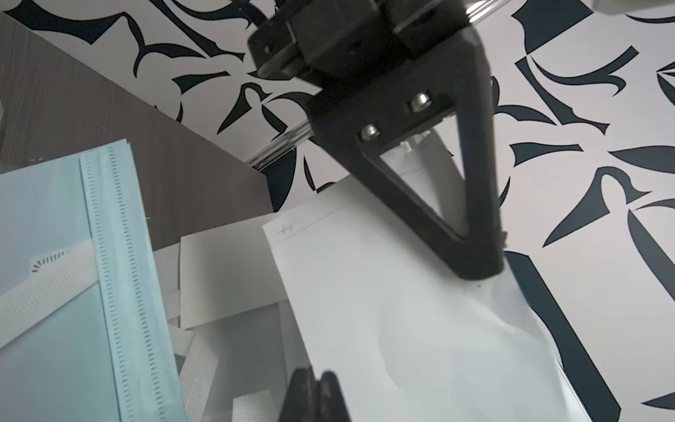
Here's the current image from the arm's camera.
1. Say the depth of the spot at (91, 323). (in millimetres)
It's roughly 221mm from the lens.
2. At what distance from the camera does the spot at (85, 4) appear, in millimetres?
That's 592mm.
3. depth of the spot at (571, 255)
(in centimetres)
About 66cm.
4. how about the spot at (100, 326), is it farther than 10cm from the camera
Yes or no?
yes
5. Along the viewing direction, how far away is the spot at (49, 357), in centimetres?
Estimated at 21cm.
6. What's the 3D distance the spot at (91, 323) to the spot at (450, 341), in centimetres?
Roughly 19cm in a straight line.
